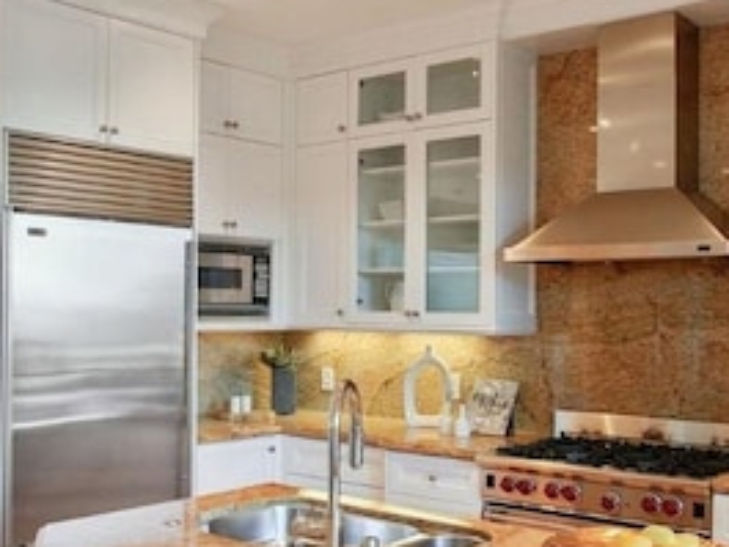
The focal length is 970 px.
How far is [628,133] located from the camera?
12.7ft

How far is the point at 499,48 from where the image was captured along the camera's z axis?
166 inches

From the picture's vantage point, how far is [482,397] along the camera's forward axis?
4.46 metres

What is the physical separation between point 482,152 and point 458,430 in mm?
1229

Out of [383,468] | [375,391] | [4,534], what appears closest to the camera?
[4,534]

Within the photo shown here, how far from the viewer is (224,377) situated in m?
5.05

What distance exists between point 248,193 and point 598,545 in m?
3.01

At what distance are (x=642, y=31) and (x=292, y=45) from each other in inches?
69.5

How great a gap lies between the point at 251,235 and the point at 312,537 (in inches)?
90.6

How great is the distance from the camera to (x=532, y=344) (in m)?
4.40

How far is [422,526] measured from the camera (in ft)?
8.33

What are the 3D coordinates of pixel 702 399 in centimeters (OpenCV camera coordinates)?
(134, 51, 389)

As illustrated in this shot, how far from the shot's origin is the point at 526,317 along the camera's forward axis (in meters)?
4.34

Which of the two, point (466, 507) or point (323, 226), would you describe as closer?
point (466, 507)

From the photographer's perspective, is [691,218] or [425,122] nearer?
[691,218]

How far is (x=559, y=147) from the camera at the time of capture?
14.3ft

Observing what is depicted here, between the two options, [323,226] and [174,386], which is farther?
[323,226]

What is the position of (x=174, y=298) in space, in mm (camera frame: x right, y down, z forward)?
(-793, 105, 4031)

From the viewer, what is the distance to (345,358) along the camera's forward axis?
5.08 meters

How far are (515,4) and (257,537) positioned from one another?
252 centimetres

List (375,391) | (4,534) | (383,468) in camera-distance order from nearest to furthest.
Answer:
(4,534), (383,468), (375,391)

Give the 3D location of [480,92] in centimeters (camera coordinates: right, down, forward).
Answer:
(50, -78, 426)

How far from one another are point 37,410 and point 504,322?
1947 millimetres
